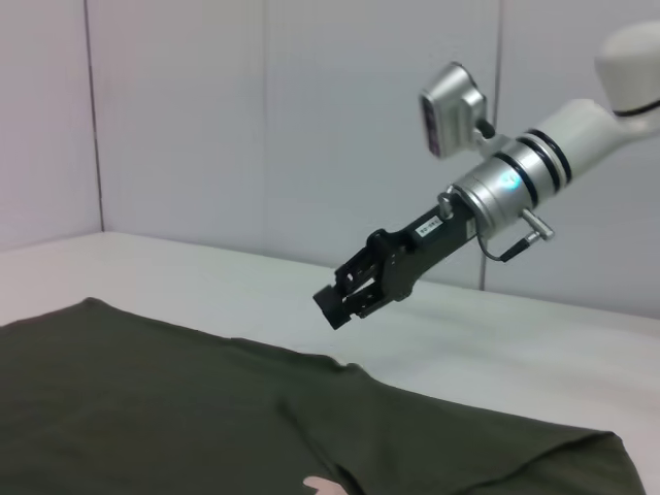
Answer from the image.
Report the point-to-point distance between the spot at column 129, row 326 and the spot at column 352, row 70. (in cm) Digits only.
44.4
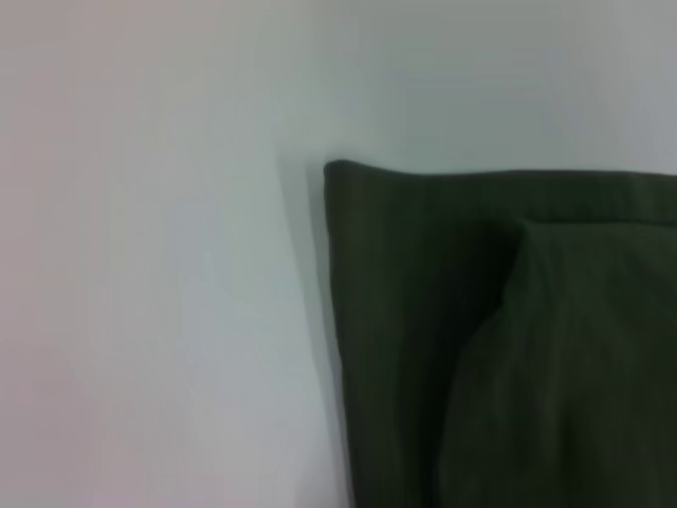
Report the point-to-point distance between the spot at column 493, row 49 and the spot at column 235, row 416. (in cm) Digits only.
17.9
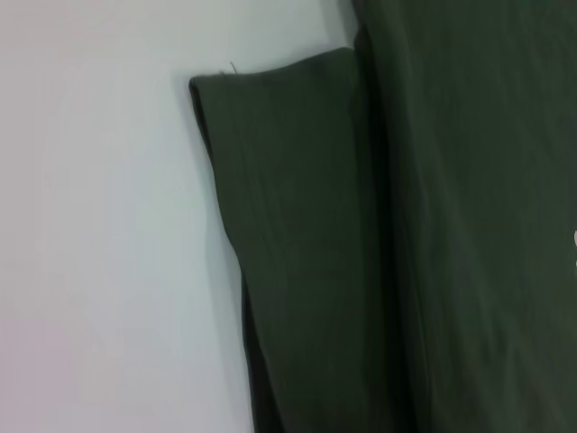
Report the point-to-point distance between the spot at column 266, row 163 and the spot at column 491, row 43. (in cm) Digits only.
16.9
